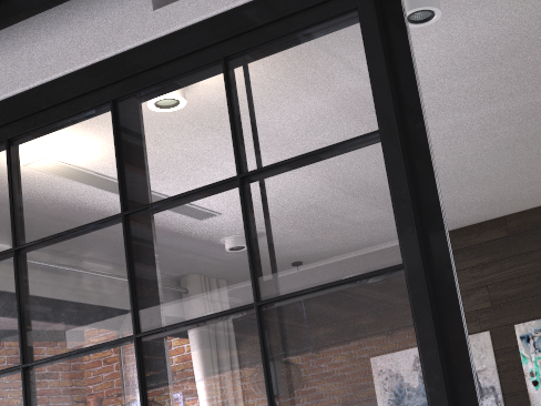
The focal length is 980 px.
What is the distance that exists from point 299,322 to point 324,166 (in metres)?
0.43

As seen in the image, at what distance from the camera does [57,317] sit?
310 cm

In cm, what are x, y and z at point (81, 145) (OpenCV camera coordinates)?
(-59, -18, 318)

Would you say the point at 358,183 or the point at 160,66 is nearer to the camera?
the point at 358,183

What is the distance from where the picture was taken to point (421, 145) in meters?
2.62

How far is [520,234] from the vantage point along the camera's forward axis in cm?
671

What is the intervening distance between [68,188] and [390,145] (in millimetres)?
1113

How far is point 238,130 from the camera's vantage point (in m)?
2.89

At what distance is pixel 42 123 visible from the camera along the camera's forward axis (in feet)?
10.7

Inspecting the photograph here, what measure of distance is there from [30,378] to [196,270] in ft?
2.19

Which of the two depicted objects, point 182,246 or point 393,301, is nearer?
point 393,301

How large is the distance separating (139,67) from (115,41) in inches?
5.1

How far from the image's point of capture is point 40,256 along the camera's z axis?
10.4 feet

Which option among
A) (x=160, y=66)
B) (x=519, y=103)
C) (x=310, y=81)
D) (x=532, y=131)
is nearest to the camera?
(x=310, y=81)

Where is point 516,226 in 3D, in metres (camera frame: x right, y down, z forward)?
(1.71, 0.17, 6.74)

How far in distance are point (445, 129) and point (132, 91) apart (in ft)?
7.49

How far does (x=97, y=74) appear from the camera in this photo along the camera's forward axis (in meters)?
3.18

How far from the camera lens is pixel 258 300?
2.74 metres

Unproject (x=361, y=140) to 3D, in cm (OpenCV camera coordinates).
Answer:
(25, -17, 268)

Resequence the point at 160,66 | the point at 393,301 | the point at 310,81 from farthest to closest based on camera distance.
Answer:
the point at 160,66 → the point at 310,81 → the point at 393,301

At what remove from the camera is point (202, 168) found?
2930 millimetres

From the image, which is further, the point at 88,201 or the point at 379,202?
the point at 88,201

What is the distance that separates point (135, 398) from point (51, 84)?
1066mm
